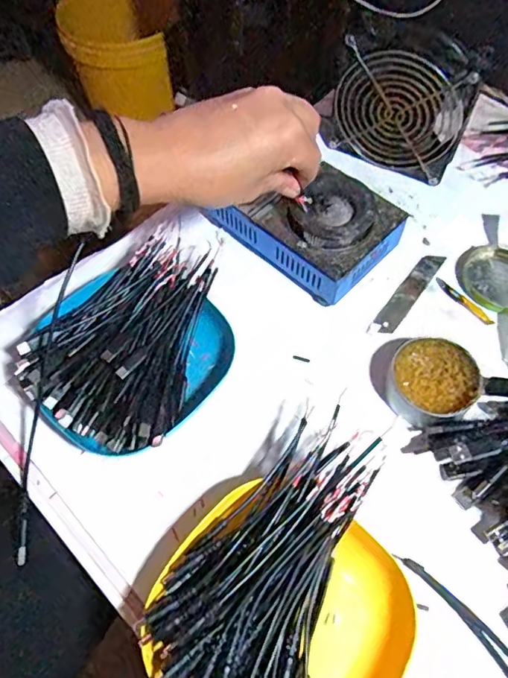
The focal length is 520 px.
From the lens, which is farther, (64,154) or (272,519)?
(272,519)

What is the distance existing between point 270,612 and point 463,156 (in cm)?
45.4

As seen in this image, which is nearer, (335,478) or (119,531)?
(335,478)

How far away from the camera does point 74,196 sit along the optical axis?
28.1 cm

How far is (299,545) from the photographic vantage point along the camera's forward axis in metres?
0.31

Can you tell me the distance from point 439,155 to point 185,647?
43.9cm

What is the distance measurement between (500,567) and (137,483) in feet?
0.82

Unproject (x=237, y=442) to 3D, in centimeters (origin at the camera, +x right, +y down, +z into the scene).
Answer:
(-1.2, 7.6, 37.9)

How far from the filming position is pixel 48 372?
1.178ft

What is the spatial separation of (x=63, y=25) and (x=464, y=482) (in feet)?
4.09

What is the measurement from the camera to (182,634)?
0.28 meters

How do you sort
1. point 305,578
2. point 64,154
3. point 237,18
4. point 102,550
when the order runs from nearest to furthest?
point 64,154 < point 305,578 < point 102,550 < point 237,18

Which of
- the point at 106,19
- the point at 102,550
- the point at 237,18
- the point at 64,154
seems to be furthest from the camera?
the point at 106,19

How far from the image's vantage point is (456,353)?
15.15 inches

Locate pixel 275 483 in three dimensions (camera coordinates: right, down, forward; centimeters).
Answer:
(1.4, 9.1, 33.1)

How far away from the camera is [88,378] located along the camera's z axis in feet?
1.21

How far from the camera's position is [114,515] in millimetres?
359

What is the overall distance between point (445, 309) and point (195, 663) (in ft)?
1.04

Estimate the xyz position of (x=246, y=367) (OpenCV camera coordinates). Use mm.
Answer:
(-6, 22, 399)

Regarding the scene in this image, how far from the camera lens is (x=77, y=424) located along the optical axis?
1.190ft

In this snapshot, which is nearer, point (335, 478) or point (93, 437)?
point (335, 478)

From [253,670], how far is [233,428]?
153 mm

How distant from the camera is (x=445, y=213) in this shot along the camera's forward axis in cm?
48.9
